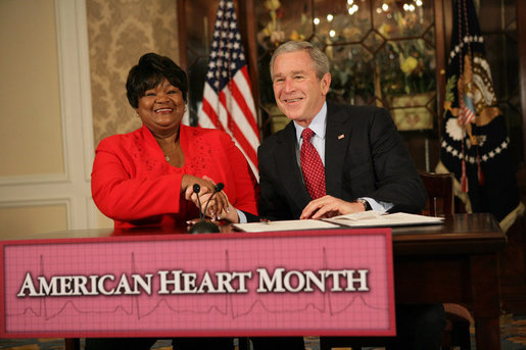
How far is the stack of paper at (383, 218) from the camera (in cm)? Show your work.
Endpoints: (322, 219), (444, 219)
Real span: about 30.6 cm
Span in pixels = 444 - 322 = 122 px
Focal length: about 1280 px
Distance = focal length * real span / span in pixels = 1280 * 30.6 / 122 = 321.0 cm
